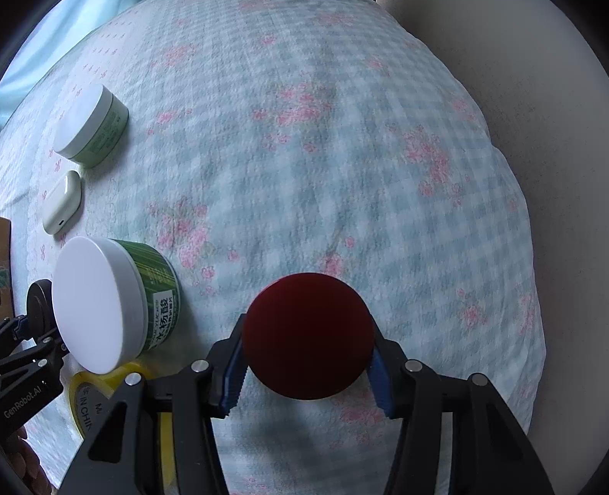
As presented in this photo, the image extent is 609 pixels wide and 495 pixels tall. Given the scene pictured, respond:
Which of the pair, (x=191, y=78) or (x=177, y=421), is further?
(x=191, y=78)

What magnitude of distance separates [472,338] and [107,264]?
20.3 centimetres

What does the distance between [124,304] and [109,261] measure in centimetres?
1.9

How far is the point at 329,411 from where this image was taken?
0.108 meters

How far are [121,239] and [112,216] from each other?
2.1cm

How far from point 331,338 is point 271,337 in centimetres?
2.2

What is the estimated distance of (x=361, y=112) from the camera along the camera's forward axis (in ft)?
0.445

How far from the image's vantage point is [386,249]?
0.124 metres

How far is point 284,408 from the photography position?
10.8 cm

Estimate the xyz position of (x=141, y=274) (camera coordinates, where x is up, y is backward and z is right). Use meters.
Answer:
(-0.011, -0.088, -0.074)

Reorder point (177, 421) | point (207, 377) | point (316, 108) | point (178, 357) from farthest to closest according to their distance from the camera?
1. point (316, 108)
2. point (178, 357)
3. point (207, 377)
4. point (177, 421)

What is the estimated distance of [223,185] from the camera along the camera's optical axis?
12.8 centimetres

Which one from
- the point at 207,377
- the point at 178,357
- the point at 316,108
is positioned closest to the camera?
the point at 207,377

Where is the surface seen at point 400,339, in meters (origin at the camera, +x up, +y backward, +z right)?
(-0.051, -0.116, 0.054)

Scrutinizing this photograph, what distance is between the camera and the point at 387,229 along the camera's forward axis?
12.5cm

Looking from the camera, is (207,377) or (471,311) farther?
(471,311)

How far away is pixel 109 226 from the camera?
0.125m

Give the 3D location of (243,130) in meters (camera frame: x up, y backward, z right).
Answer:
(0.075, -0.132, -0.038)

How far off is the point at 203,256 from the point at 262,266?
3.5 centimetres

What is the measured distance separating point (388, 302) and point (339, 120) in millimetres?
114

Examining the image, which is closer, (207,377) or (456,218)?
(207,377)

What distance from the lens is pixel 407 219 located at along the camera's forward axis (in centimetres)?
12.6

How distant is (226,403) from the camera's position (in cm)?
6.0
